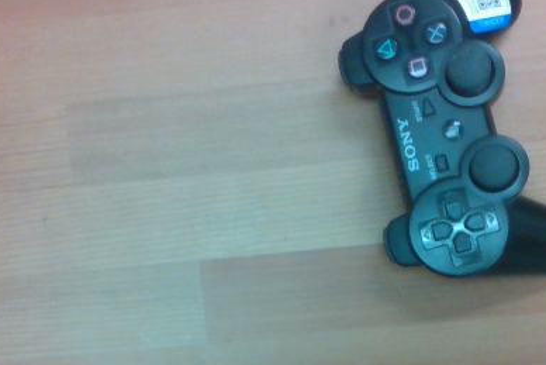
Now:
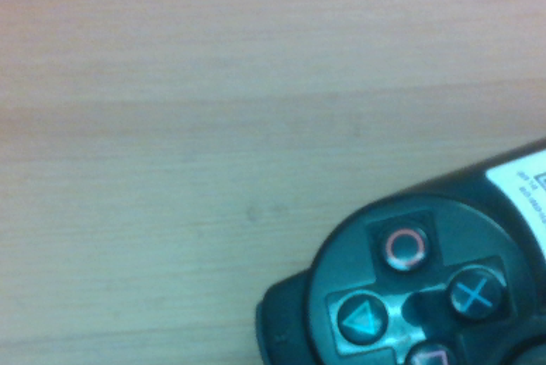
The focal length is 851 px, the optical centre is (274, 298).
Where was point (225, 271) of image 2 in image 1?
[320, 51]
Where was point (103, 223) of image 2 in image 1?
[259, 30]
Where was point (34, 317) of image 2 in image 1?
[228, 79]
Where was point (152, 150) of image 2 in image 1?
out of view
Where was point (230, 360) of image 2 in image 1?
[324, 95]
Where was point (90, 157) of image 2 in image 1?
out of view
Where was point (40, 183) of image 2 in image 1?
[227, 12]
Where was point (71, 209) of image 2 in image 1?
[243, 24]
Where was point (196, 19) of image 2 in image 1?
out of view
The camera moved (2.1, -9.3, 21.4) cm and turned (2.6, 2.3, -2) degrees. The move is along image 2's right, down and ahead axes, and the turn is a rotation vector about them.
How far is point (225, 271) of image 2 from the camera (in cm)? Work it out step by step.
Match in image 1: (320, 51)
Lens distortion: small
Corrected for the turn = (320, 51) rotated by (-2.6, -2.3, 2) degrees = (293, 94)
Shift in y = 94 - 271 = -177 px
Pixels from centre = 94 - 298 = -204 px
Depth = (focal length * move down - pixels from centre * move ahead) / shift = (851 * (-9.3) - (-204) * 21.4) / (-177) = (-7914.3 - (-4365.6)) / (-177) = -3548.7 / (-177) = 20.0 cm
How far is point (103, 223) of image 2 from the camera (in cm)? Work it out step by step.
Match in image 1: (259, 30)
Lens distortion: small
Corrected for the turn = (259, 30) rotated by (-2.6, -2.3, 2) degrees = (234, 71)
Shift in y = 71 - 223 = -152 px
Pixels from centre = 71 - 298 = -227 px
Depth = (focal length * move down - pixels from centre * move ahead) / shift = (851 * (-9.3) - (-227) * 21.4) / (-152) = (-7914.3 - (-4857.8)) / (-152) = -3056.5 / (-152) = 20.1 cm
